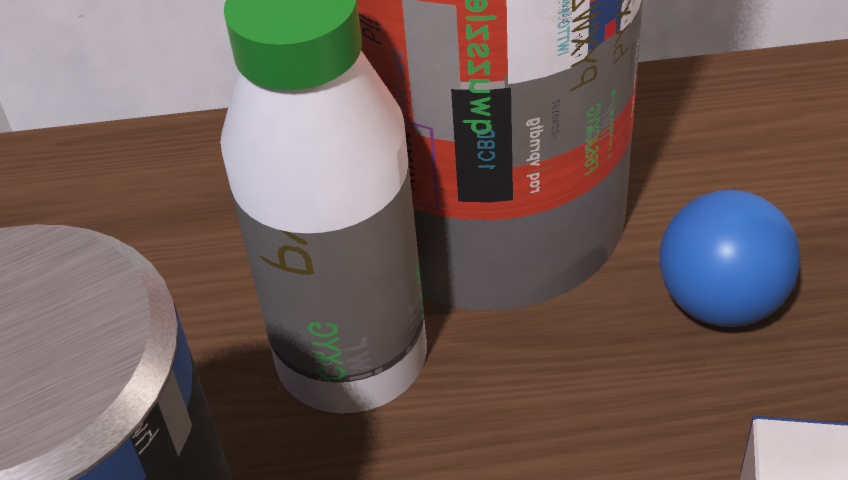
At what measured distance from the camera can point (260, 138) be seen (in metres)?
0.29

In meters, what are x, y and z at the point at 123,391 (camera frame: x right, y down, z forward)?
(-0.052, 0.026, 0.217)

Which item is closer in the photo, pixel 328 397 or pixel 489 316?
pixel 328 397

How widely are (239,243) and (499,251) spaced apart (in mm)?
94

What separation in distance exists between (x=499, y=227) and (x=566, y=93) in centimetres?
4.8

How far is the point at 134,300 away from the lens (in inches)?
9.10

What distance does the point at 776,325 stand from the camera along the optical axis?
37.1 centimetres

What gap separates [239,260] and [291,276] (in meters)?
0.09

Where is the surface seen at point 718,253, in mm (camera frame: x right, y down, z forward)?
(81, 4, 345)

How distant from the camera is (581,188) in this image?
35.5cm

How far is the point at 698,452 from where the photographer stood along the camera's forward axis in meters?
0.34

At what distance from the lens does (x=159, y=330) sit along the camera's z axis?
228 mm

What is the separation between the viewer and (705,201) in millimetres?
356

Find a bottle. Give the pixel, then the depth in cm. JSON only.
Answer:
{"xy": [324, 203], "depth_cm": 29.7}

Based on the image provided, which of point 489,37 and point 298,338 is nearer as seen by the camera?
point 489,37

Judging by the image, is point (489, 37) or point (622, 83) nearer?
point (489, 37)

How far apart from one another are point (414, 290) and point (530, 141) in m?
0.05

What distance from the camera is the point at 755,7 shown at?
53.4 centimetres
